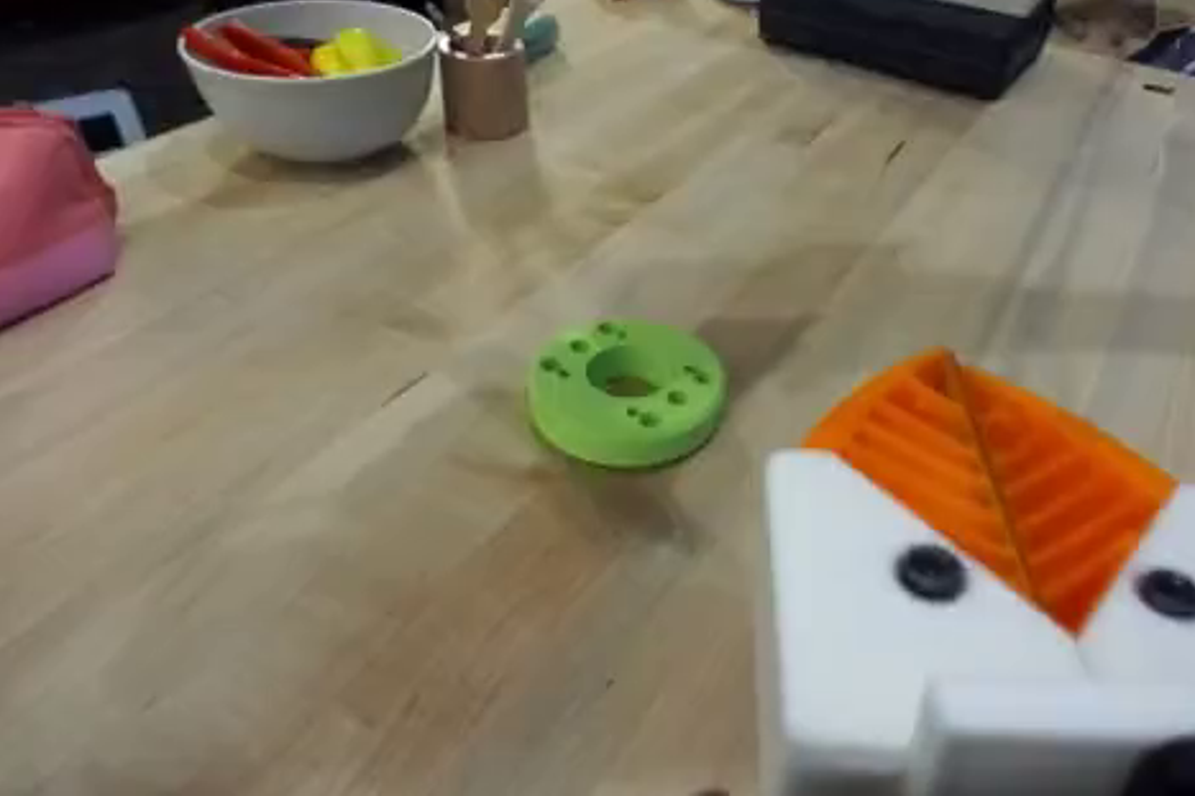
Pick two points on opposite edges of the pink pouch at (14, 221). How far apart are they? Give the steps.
Actual size ≈ 10.6 cm
Edge pixels: (14, 108), (14, 321)
Apparent size = 321 - 108 = 213 px
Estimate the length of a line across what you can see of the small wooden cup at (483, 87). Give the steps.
Actual size ≈ 5.7 cm
Edge pixels: (483, 55), (483, 139)
Apparent size = 139 - 55 = 84 px
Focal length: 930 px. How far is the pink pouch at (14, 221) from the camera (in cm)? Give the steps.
Distance from the camera = focal length · actual size / apparent size = 930 · 10.6 / 213 = 46.3 cm
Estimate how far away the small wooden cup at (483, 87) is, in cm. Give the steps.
Distance from the camera = focal length · actual size / apparent size = 930 · 5.7 / 84 = 63.1 cm
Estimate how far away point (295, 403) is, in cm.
41.9
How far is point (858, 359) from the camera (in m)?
0.475
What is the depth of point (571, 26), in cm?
85.8
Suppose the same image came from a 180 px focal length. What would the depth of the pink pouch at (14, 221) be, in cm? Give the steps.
Distance from the camera = focal length · actual size / apparent size = 180 · 10.6 / 213 = 9.0 cm
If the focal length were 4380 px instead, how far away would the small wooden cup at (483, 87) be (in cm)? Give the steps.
Distance from the camera = focal length · actual size / apparent size = 4380 · 5.7 / 84 = 297.2 cm
